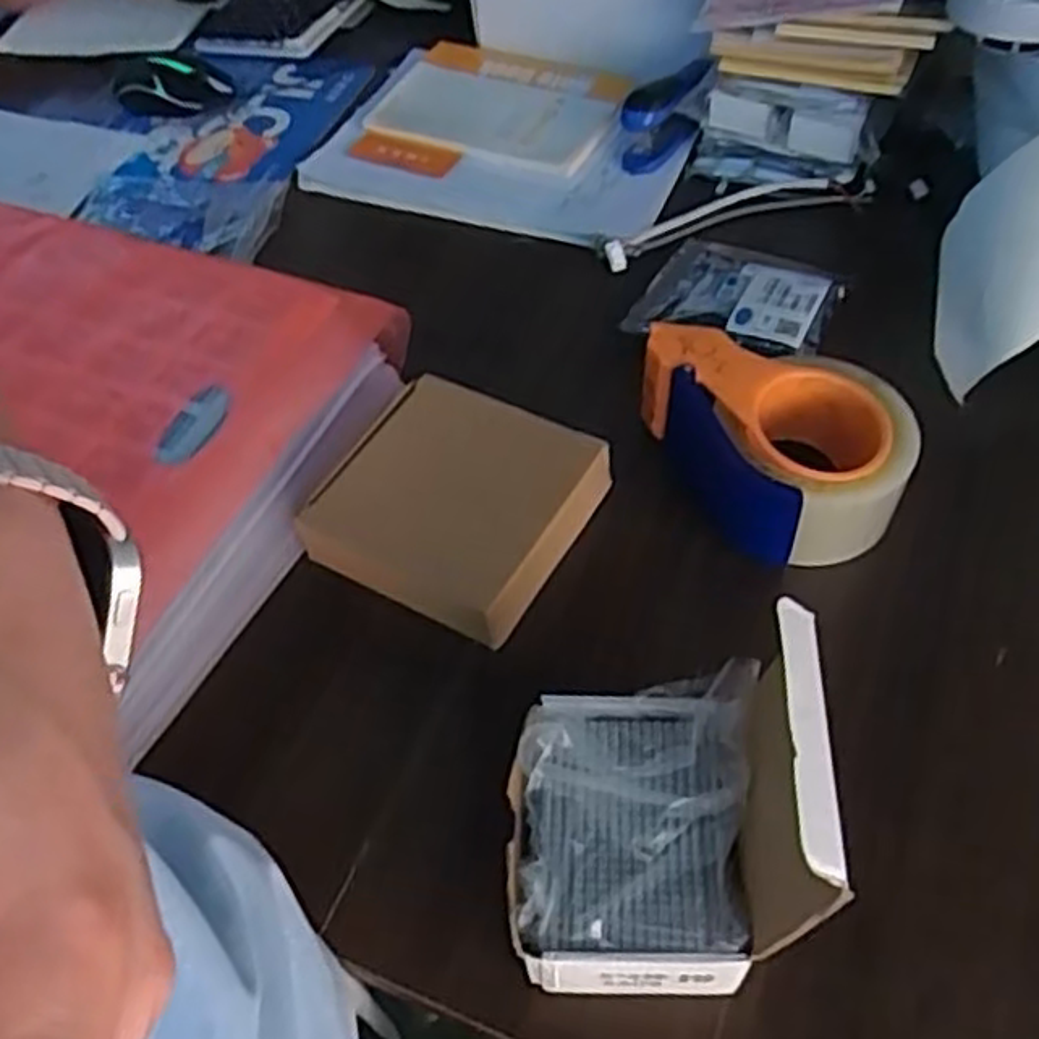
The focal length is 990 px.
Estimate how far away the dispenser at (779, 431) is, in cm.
57.8
